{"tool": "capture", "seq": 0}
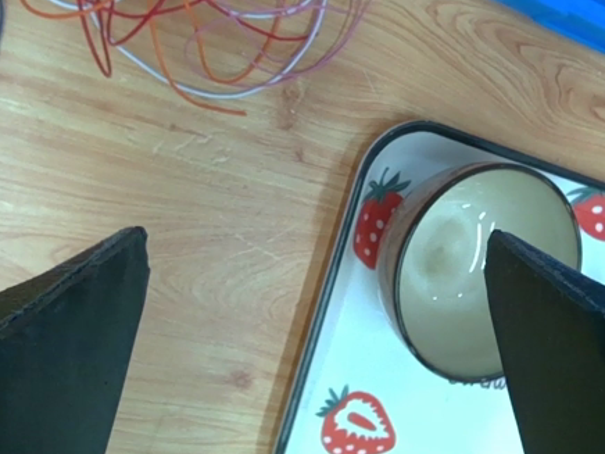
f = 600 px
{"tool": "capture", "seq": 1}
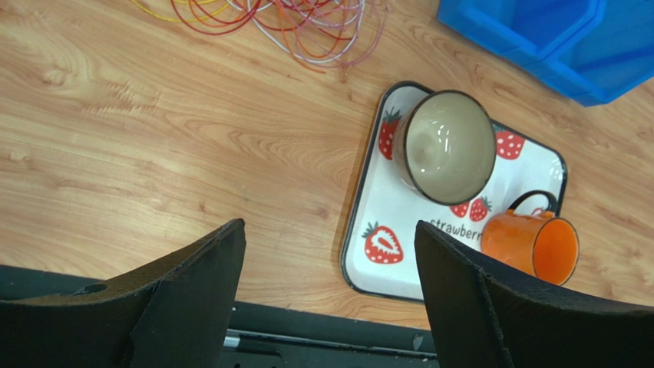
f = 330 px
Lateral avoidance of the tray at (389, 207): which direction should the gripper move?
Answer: left
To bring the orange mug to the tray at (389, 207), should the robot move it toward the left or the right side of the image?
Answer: left
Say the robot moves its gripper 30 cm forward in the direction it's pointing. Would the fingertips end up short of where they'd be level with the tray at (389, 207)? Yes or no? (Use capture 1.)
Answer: no
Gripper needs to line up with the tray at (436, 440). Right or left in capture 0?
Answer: right
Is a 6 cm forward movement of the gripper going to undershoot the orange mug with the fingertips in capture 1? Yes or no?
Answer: yes
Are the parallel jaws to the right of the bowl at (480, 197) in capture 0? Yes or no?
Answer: no
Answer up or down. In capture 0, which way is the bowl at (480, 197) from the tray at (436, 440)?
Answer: up
